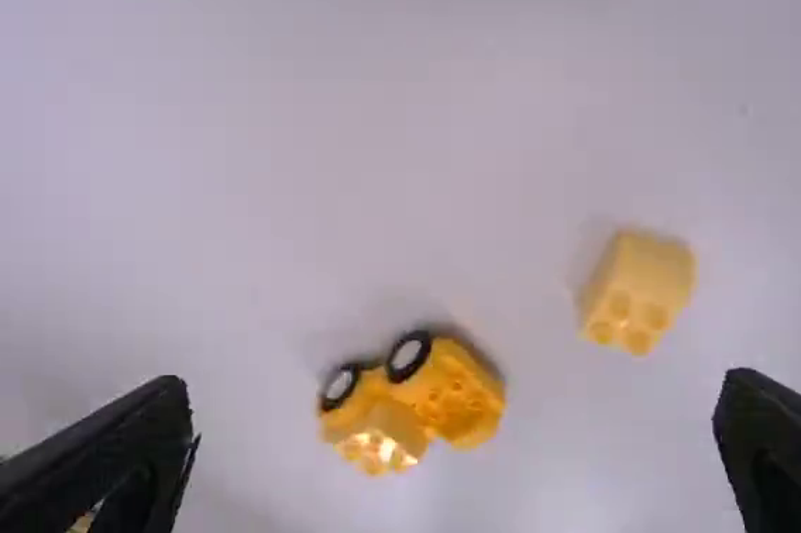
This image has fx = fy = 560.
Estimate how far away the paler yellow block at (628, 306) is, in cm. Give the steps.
Physical size ≈ 5.2 cm
Endpoints: (606, 345), (669, 239)
Apparent size = √((669 − 606)² + (345 − 239)²) = 123 px
Distance = focal length × physical size / apparent size = 560 × 5.2 / 123 = 23.7 cm
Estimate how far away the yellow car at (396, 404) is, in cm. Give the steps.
Physical size ≈ 8.9 cm
Endpoints: (321, 429), (490, 373)
Apparent size = √((490 − 321)² + (429 − 373)²) = 178 px
Distance = focal length × physical size / apparent size = 560 × 8.9 / 178 = 28.0 cm
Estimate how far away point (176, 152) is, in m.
0.237
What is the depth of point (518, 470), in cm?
33.4
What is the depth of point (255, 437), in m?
0.352
